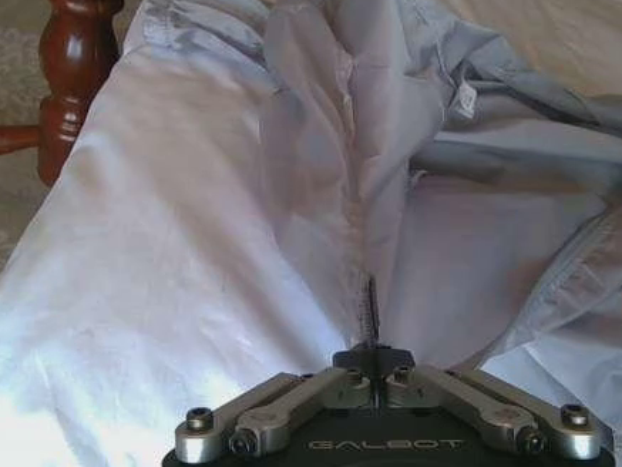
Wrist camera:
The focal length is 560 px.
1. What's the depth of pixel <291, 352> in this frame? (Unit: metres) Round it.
about 0.26 m
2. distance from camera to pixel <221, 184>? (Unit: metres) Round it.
about 0.31 m
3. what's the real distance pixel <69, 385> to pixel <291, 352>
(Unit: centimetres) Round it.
about 9 cm
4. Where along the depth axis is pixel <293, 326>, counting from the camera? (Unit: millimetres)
about 272 mm
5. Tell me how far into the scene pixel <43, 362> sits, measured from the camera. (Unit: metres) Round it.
about 0.23 m
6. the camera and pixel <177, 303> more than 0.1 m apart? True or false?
true
